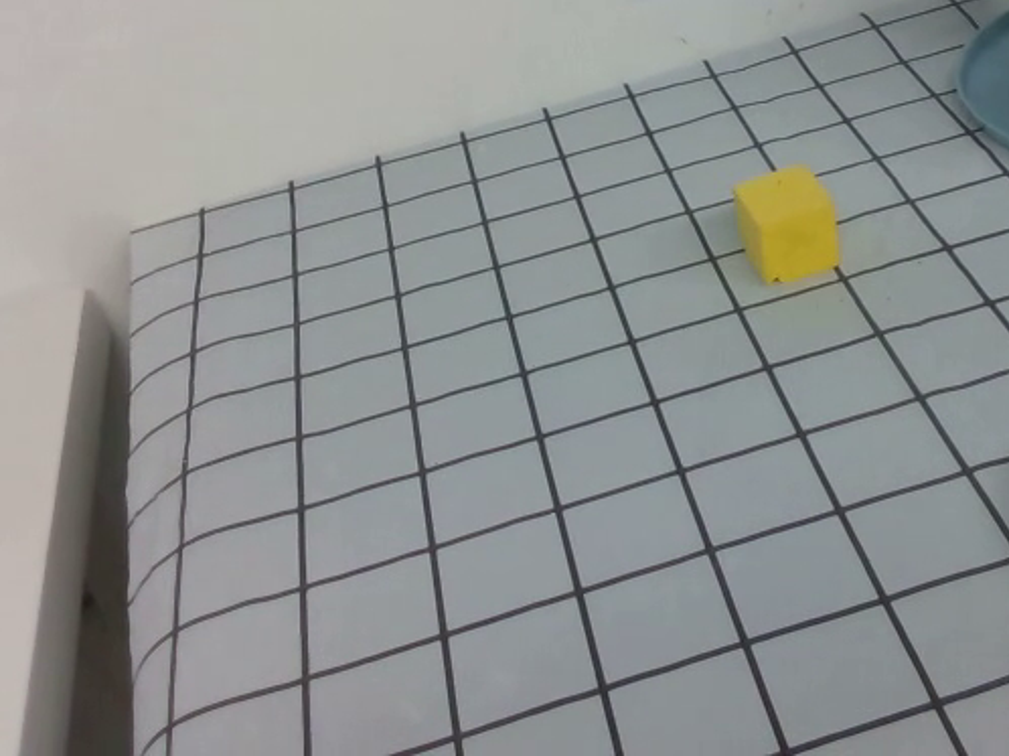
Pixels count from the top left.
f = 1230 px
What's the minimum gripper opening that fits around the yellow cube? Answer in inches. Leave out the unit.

1.7

